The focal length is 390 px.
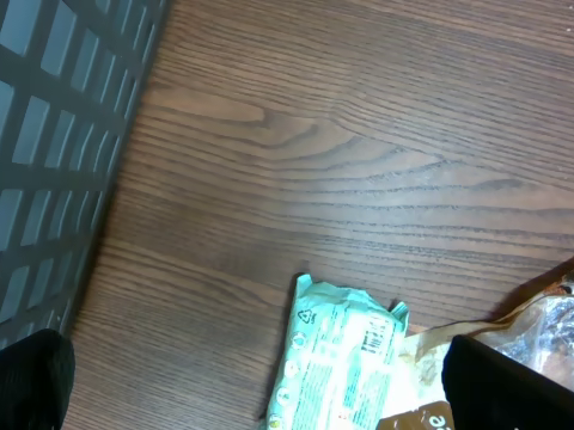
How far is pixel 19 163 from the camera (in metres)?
0.144

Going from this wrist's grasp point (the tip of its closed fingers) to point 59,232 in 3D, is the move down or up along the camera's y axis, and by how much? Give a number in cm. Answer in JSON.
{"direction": "up", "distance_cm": 2.4}

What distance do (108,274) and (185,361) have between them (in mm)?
88

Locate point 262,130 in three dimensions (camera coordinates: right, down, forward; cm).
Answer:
(-1.8, -6.1, 28.1)

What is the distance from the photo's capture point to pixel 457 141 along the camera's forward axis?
0.932 ft

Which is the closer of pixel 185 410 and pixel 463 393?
pixel 463 393

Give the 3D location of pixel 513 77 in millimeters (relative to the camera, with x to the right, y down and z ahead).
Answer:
(157, -96, 284)

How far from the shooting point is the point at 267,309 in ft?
0.931

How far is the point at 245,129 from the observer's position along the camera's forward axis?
28.1cm

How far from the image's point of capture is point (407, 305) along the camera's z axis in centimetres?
28.6

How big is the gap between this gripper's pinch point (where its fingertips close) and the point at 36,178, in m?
0.130

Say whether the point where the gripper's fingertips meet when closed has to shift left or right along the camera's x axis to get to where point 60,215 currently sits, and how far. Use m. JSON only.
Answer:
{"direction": "left", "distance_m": 0.111}

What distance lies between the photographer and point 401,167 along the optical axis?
0.284 metres

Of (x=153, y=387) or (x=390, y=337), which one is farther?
(x=153, y=387)

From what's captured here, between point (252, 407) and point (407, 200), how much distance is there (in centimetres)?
18.9

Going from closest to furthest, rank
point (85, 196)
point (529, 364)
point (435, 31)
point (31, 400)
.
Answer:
1. point (31, 400)
2. point (85, 196)
3. point (529, 364)
4. point (435, 31)

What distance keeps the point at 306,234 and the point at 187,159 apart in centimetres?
10.3

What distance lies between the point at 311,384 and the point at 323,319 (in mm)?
44

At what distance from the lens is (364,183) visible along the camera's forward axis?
28.3 centimetres

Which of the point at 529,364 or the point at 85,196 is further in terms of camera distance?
the point at 529,364

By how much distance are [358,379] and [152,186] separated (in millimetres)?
197

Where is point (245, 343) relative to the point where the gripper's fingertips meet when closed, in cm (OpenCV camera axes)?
(-2.1, 6.1, 18.9)

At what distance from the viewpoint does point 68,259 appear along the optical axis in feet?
0.754

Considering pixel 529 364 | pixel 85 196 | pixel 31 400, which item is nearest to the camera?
pixel 31 400

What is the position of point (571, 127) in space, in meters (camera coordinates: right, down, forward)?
(0.196, -0.061, 0.285)

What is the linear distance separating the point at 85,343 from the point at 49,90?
207 millimetres

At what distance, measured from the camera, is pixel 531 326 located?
257 mm
